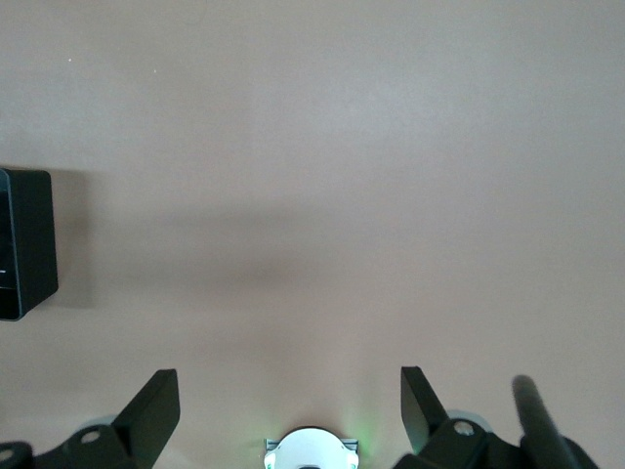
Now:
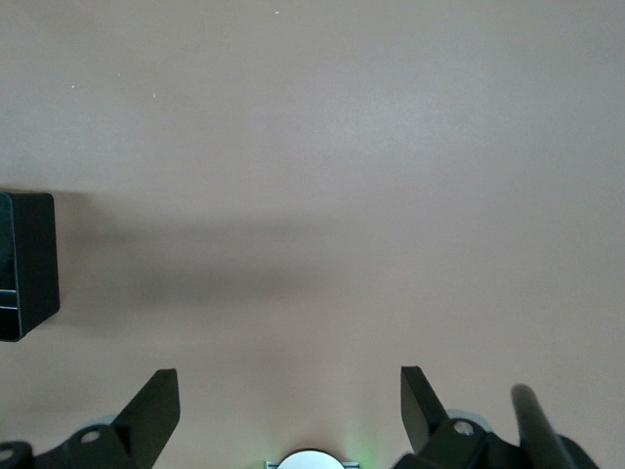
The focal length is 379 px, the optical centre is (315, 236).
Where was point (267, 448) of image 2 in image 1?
[267, 426]
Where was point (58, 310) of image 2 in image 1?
[56, 291]
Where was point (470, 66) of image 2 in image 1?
[475, 47]
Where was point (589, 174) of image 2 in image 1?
[588, 157]
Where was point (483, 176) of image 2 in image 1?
[486, 158]
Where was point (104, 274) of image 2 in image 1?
[104, 253]
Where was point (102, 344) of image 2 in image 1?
[101, 324]
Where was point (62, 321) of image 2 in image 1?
[60, 302]
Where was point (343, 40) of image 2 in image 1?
[349, 17]
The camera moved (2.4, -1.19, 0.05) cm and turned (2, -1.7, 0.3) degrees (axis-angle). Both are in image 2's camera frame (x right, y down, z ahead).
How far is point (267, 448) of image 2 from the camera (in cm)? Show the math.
Same point in image 1: (267, 426)
Lens distortion: small
Without the rotation = (267, 426) rotated by (-2, 1.7, -0.3) degrees = (279, 442)
Parallax in x = 279 - 267 = 12 px
Pixels from centre = 279 - 315 = -36 px
Depth = (focal length · move right - pixels from centre · move ahead) / parallax = (379 · 2.4 - (-36) · 0.05) / 12 = (909.6 - (-1.8)) / 12 = 911.4 / 12 = 76.0 cm
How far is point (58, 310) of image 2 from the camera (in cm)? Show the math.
Same point in image 1: (56, 291)
Lens distortion: small
Without the rotation = (56, 291) rotated by (-2, 1.7, -0.3) degrees = (71, 305)
Parallax in x = 71 - 58 = 13 px
Pixels from centre = 71 - 315 = -244 px
Depth = (focal length · move right - pixels from centre · move ahead) / parallax = (379 · 2.4 - (-244) · 0.05) / 13 = (909.6 - (-12.2)) / 13 = 921.8 / 13 = 70.9 cm
